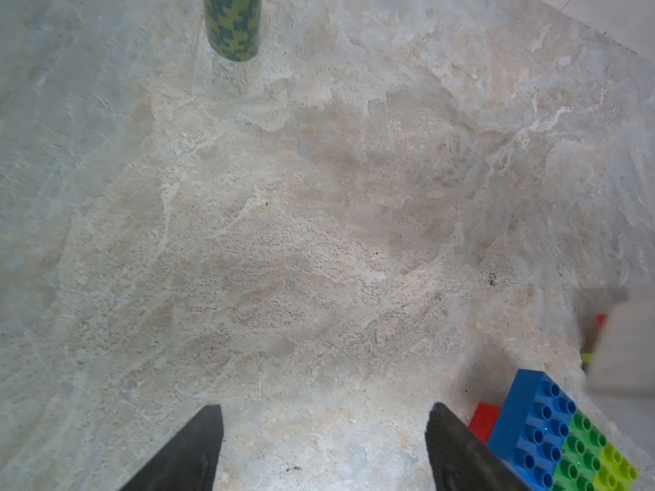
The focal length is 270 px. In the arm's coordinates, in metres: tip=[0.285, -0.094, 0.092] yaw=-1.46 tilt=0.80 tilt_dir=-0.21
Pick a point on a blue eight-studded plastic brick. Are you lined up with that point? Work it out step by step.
Blue eight-studded plastic brick: at (530, 428)
Spot straight below the gripper: (285, 381)
Gap right in the image ≈ 0.137 m
Gap up in the image ≈ -0.025 m
Image right, in the arm's axes = (cos(yaw), sin(yaw)) = (cos(-1.46), sin(-1.46)) = (0.111, -0.994)
Image up, in the arm's axes = (-sin(yaw), cos(yaw)) = (0.994, 0.111)
Move = gap right * image right + gap up * image up = 0.137 * (0.111, -0.994) + (-0.025) * (0.994, 0.111) = (-0.010, -0.139) m
New position = tip + move = (0.285, -0.094) + (-0.010, -0.139) = (0.275, -0.233) m
Length of the move = sqrt((-0.010)^2 + (-0.139)^2) = 0.139 m
Lined up (within 0.02 m)? 0.139 >= 0.02, so no
